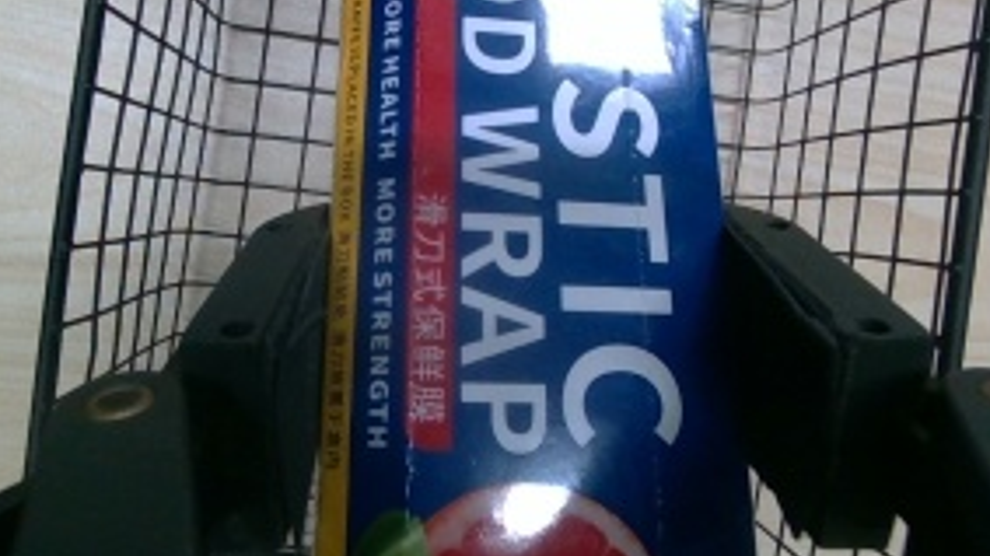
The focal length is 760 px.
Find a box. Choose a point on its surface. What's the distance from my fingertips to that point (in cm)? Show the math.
Where the fingertips would meet: at (512, 264), depth ≈ 11.4 cm
Box: at (536, 498), depth ≈ 7.5 cm
Ahead = object depth − fingertip depth = 7.5 − 11.4 = -3.9 cm
Right of the fingertips ≈ -0.1 cm
Down from the fingertips ≈ 2.1 cm
Distance = √(ahead² + right² + down²) = √((-3.9)² + (-0.1)² + 2.1²) = 4.4 cm
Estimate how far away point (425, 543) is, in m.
0.07
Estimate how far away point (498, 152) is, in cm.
8.5
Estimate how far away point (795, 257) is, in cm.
8.3
